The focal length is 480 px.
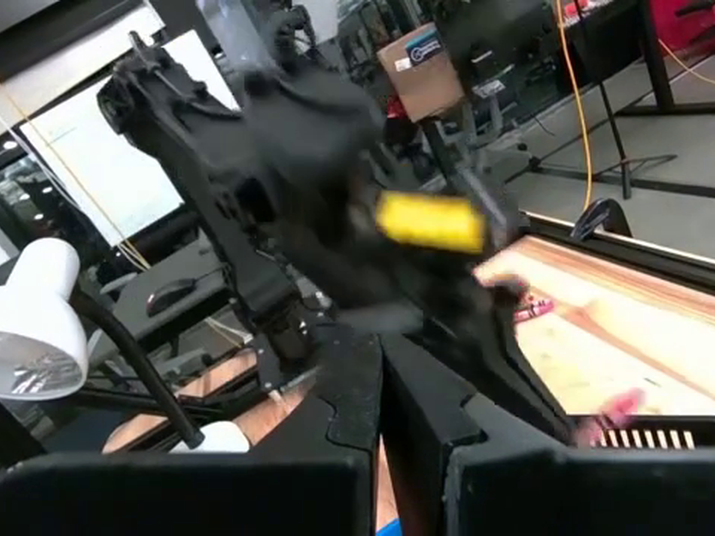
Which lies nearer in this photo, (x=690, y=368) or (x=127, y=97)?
(x=690, y=368)

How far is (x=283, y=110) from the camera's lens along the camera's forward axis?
0.238 meters

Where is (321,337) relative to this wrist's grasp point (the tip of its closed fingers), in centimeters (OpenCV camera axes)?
(-5.7, 7.7, 55.4)

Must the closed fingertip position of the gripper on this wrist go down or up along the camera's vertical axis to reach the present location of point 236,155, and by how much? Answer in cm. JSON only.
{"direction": "up", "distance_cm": 9.6}

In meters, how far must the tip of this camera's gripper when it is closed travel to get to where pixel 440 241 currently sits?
0.153

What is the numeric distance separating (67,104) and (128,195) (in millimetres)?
625

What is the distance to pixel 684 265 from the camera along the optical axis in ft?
1.553

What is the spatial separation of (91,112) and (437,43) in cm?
208.4

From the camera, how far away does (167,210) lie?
314.4 cm

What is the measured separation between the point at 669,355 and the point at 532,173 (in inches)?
119.19

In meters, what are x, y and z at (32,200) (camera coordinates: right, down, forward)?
(-2.155, -0.449, 3.071)

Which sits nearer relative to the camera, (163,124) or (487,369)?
(487,369)

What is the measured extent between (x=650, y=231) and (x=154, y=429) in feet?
6.889

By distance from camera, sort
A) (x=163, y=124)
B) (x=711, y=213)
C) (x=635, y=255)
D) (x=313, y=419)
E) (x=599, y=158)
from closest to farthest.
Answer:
(x=313, y=419), (x=163, y=124), (x=635, y=255), (x=711, y=213), (x=599, y=158)

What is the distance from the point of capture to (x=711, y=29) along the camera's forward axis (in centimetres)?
340.2

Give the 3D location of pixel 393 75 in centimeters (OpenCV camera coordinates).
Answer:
(16.8, -90.1, 225.4)

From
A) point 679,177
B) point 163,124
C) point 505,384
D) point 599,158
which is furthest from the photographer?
point 599,158

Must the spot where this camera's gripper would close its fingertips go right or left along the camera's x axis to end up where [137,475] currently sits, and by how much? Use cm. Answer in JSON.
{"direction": "left", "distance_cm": 2.1}

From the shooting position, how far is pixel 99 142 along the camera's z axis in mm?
2895

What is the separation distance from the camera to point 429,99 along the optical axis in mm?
2301

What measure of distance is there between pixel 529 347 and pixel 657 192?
2.229 m

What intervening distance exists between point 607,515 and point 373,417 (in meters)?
0.034

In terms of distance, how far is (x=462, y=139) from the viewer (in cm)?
328.0

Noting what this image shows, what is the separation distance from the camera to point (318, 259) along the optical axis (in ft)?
0.910

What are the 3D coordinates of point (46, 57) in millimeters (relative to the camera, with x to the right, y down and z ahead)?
(-1886, -1280, 2813)

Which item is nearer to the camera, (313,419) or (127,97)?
(313,419)

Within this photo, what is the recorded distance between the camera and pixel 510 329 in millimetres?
265
